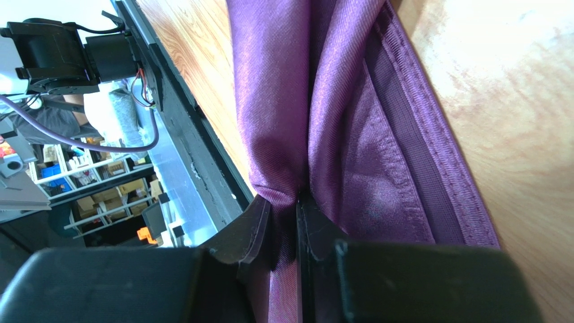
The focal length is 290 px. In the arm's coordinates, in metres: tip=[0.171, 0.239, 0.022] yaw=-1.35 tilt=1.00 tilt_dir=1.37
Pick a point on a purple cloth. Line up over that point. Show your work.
Purple cloth: pixel (345, 131)
Spot straight below the gripper: (304, 184)
Offset right in the picture ≈ 0.028 m
Offset up in the picture ≈ 0.042 m
Picture right, in the arm's axes = (cos(yaw), sin(yaw)) = (cos(-1.35), sin(-1.35)) = (0.219, -0.976)
Picture up, in the arm's axes = (-sin(yaw), cos(yaw)) = (0.976, 0.219)
Move = offset right * picture right + offset up * picture up = 0.028 * (0.219, -0.976) + 0.042 * (0.976, 0.219) = (0.047, -0.018) m
Goal = tip + move = (0.171, 0.239) + (0.047, -0.018) = (0.218, 0.221) m
Length of the move = sqrt(0.047^2 + (-0.018)^2) = 0.050 m
Lined up before moving (within 0.02 m)? 0.050 >= 0.02, so no
